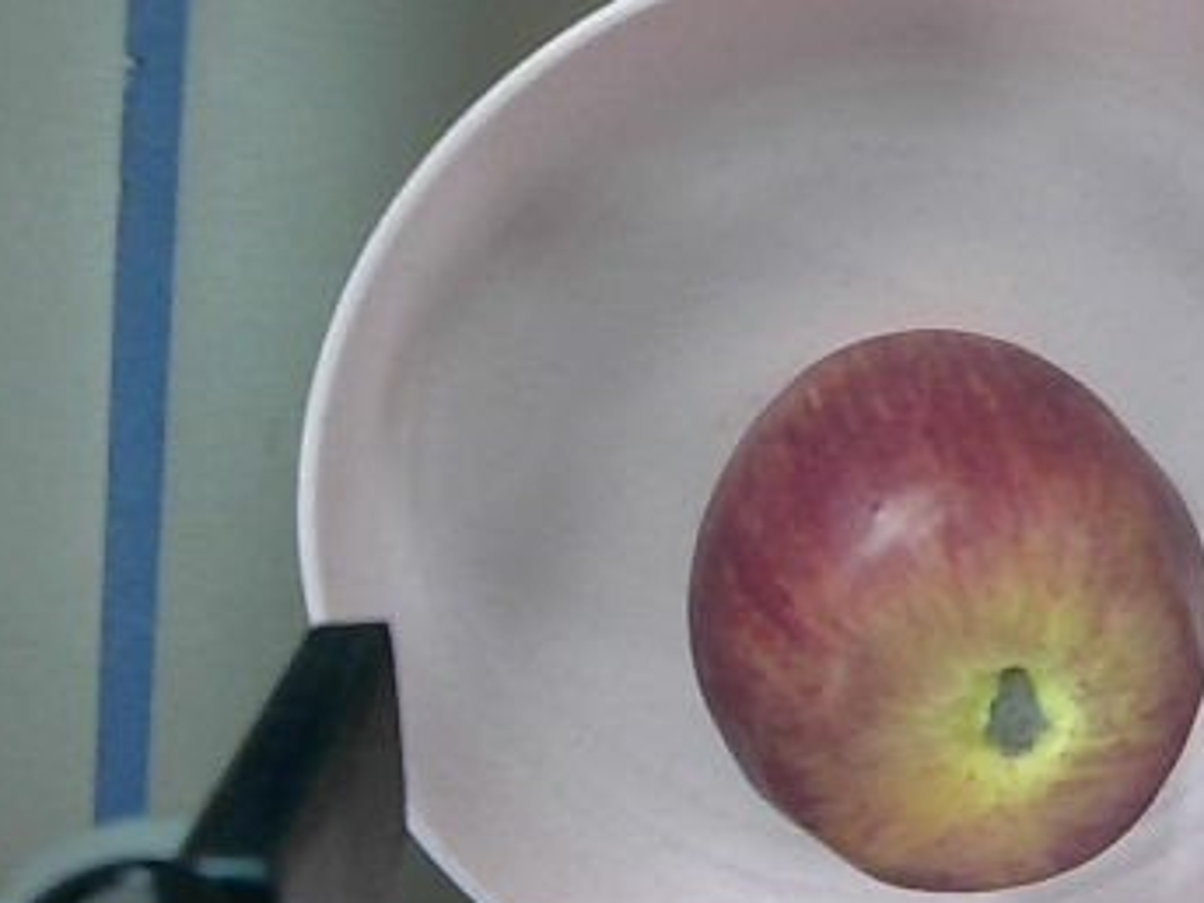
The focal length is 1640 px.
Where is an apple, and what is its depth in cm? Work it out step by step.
Pixel: (943, 558)
Opposite edges: (735, 450), (1166, 774)
Apparent size = √((1166 - 735)² + (774 - 450)²) = 539 px
Actual size ≈ 7.5 cm
Depth = focal length · actual size / apparent size = 1640 · 7.5 / 539 = 22.8 cm
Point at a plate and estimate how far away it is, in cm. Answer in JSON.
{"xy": [1044, 138], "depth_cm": 26.2}
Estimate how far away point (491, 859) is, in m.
0.278
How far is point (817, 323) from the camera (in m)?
0.273
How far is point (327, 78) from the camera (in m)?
0.266
